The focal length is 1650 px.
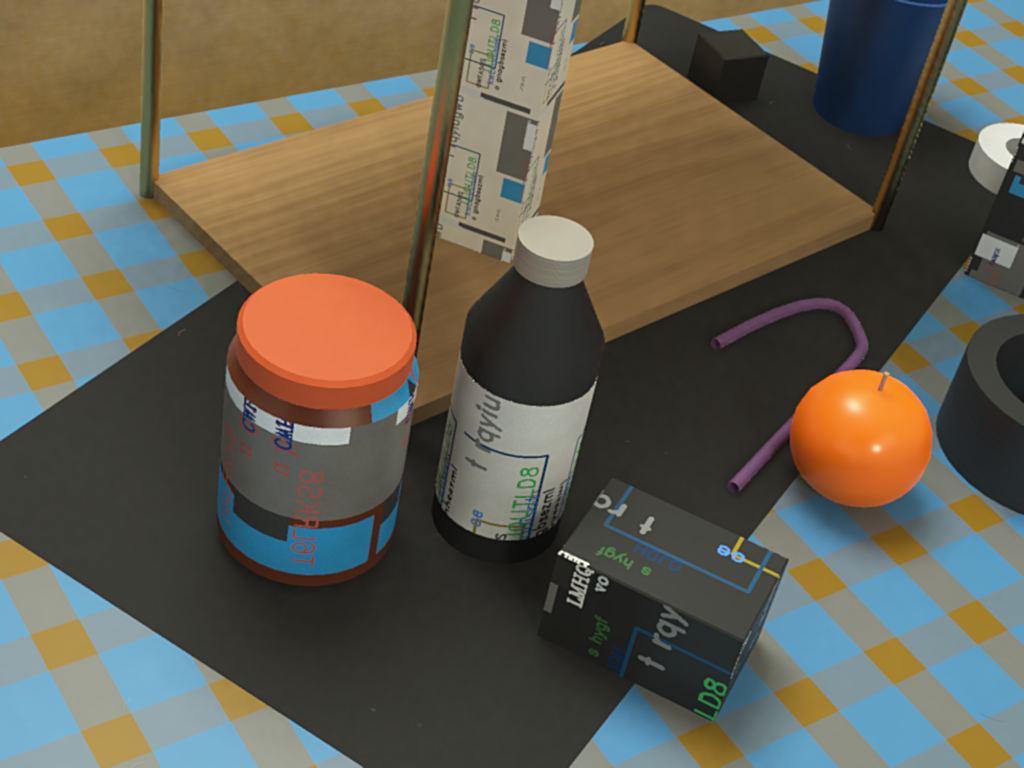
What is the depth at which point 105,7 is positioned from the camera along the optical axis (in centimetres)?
120.1

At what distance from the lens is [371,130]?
95.2 cm

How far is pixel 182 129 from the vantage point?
94.2cm

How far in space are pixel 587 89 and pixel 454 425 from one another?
0.397 m

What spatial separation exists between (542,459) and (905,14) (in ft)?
1.505

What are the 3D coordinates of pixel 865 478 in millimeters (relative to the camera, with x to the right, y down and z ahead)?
(161, 43, 752)

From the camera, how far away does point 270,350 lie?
0.628 metres

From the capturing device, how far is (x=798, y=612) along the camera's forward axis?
2.392 ft

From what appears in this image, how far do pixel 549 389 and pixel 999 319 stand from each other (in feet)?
0.984

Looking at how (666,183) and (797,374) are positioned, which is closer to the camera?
(797,374)

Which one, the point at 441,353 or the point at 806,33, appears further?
the point at 806,33

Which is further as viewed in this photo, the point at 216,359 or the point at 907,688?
the point at 216,359

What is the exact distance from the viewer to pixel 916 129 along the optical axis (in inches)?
36.68

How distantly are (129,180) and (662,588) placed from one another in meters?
0.407

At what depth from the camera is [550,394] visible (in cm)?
66.0

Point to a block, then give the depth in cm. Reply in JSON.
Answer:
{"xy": [728, 65], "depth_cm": 104.4}

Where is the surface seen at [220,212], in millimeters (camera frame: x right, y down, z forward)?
(-153, -90, 868)

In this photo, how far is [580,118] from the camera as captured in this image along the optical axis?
100.0 centimetres
